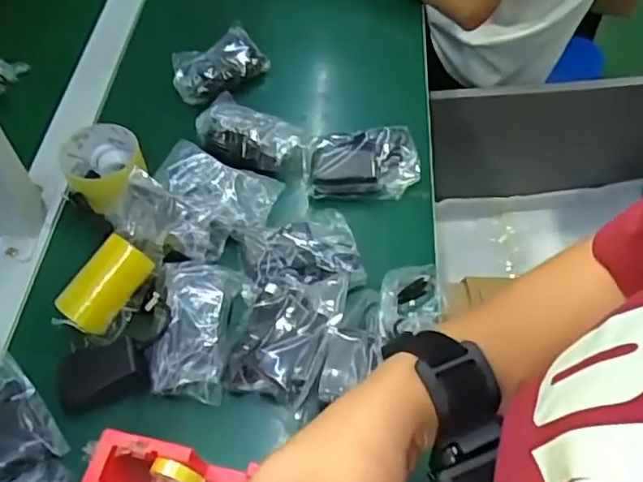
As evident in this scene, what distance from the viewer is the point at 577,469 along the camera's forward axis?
20.6cm

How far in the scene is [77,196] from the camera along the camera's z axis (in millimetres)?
632

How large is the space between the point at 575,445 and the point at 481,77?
1003 millimetres

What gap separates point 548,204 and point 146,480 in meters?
0.907

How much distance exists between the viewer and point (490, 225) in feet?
3.800

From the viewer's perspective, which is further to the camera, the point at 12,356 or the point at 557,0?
the point at 557,0

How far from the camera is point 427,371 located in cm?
29.7

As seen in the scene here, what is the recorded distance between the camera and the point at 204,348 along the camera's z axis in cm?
52.9

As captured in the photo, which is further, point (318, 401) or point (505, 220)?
point (505, 220)

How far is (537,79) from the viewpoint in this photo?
111.7 cm

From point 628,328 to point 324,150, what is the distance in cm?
49.2

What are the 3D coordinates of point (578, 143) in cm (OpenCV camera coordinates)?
(42.5, -16.2, 102.4)

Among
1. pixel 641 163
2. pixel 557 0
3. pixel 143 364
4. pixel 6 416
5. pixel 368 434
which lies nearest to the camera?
pixel 368 434

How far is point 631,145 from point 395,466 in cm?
92.7

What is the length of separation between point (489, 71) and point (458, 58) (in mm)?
60

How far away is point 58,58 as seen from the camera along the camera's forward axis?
1557 mm

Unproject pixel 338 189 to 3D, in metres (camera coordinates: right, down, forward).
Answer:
(0.019, -0.056, 0.667)

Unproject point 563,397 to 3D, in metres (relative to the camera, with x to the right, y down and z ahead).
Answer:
(0.089, 0.057, 0.227)

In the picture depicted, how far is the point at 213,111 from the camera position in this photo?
70.1 centimetres

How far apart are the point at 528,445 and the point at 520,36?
91.6 centimetres

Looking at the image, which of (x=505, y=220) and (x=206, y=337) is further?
(x=505, y=220)

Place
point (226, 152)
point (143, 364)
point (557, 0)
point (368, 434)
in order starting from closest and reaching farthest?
point (368, 434), point (143, 364), point (226, 152), point (557, 0)

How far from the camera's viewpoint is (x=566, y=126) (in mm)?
992
